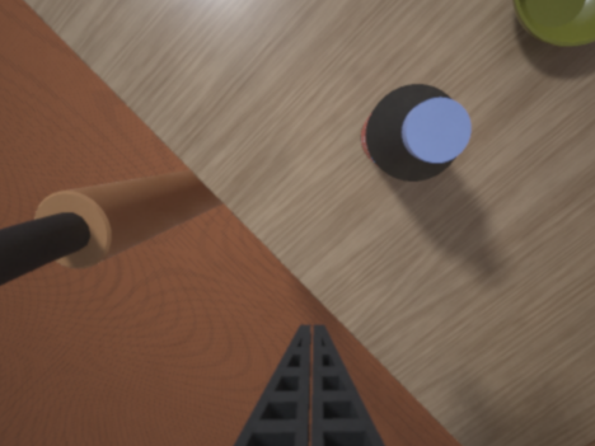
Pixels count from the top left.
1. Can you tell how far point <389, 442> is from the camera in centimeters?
131 centimetres
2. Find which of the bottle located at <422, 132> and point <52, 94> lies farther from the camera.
point <52, 94>
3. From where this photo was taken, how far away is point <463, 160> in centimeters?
33 centimetres
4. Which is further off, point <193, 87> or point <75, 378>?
point <75, 378>
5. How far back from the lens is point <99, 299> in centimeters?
136 centimetres
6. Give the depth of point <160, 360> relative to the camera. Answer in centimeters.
138 centimetres
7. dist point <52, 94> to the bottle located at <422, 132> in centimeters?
142 centimetres
